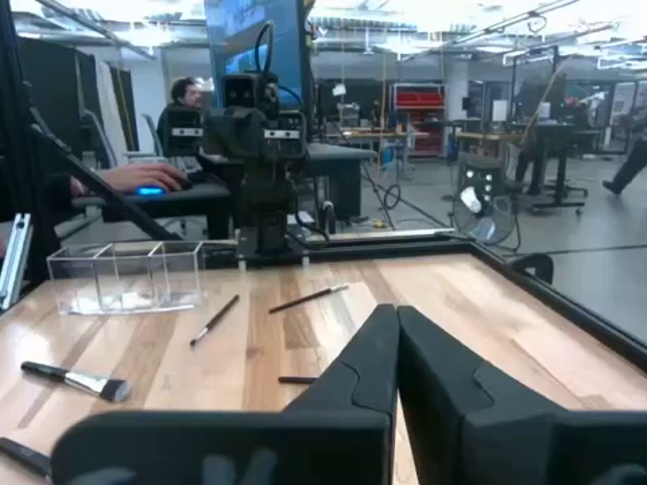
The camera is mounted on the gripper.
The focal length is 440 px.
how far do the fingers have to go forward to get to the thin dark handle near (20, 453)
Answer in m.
0.151 m

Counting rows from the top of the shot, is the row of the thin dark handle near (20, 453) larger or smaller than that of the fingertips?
larger

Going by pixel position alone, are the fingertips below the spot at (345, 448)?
no

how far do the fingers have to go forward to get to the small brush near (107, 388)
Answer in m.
0.234 m

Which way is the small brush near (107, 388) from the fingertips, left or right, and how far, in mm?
left: 239 mm

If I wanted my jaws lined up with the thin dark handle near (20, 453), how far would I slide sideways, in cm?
left: 25.8 cm

